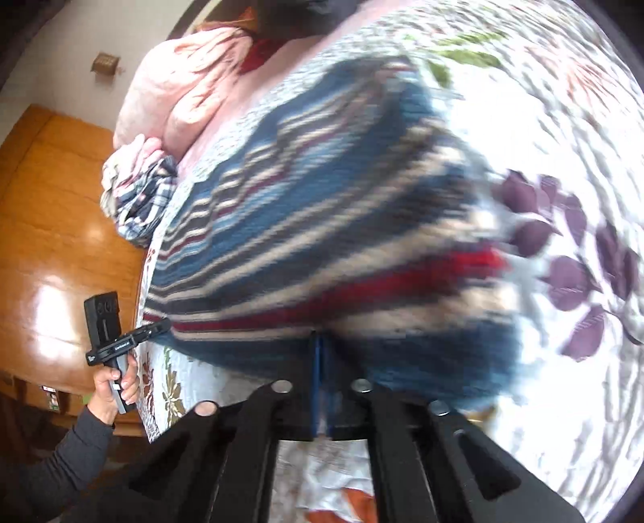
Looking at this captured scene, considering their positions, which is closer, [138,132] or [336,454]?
[336,454]

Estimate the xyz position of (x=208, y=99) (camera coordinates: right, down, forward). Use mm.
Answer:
(-373, -574, 599)

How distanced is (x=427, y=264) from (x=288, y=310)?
0.281ft

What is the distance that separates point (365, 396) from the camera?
72mm

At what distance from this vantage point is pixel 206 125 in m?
0.660

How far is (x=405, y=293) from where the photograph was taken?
100 millimetres

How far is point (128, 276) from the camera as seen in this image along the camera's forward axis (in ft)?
5.036

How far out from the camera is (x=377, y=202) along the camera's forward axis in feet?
0.396

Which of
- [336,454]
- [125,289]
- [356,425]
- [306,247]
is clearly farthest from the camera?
[125,289]

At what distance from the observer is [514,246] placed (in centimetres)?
7.1

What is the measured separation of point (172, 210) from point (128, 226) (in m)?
0.200

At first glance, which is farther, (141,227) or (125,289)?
(125,289)

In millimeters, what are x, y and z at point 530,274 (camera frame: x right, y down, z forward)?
(73, 0, 64)

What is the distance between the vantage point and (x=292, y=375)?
0.086 metres

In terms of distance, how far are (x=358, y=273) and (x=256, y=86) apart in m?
0.539

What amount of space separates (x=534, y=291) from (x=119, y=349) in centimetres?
43.0

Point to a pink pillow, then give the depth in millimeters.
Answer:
[181,93], 529 millimeters

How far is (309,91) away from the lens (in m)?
0.215
